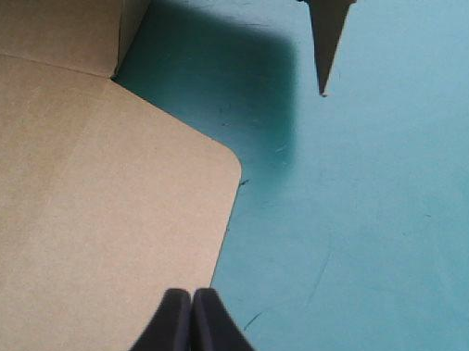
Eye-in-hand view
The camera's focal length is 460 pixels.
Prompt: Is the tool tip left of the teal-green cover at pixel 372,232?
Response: yes

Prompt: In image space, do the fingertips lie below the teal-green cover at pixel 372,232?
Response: yes

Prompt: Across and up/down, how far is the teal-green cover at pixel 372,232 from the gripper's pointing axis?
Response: right: 9.8 cm, down: 3.0 cm

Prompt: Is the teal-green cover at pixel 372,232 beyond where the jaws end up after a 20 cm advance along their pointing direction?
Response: no

